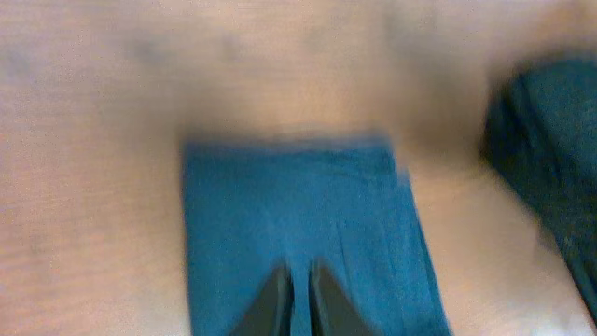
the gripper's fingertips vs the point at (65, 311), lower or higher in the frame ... higher
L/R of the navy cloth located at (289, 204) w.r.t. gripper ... left
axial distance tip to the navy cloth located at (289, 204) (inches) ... 8.0
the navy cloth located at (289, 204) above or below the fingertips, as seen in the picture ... above
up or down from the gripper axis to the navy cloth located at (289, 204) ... down
